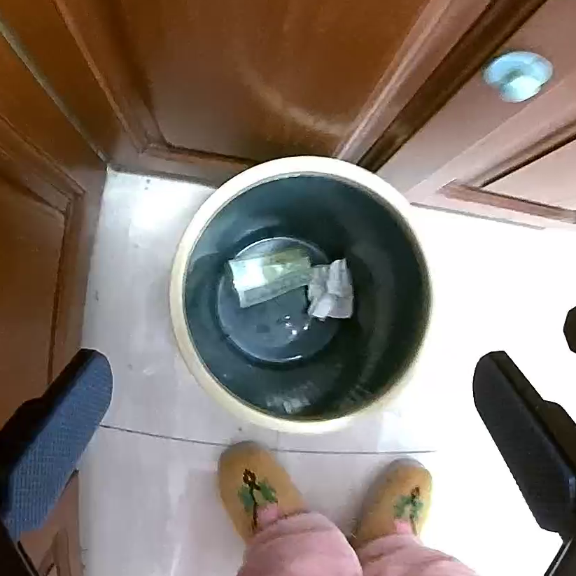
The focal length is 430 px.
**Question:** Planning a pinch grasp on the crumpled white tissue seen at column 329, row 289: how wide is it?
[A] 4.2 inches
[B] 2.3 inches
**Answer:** [B] 2.3 inches

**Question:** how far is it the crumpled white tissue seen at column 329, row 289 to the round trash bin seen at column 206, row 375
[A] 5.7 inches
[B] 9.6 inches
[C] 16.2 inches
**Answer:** [B] 9.6 inches

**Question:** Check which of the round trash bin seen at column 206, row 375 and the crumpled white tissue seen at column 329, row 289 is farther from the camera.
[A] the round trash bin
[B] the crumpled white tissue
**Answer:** [B] the crumpled white tissue

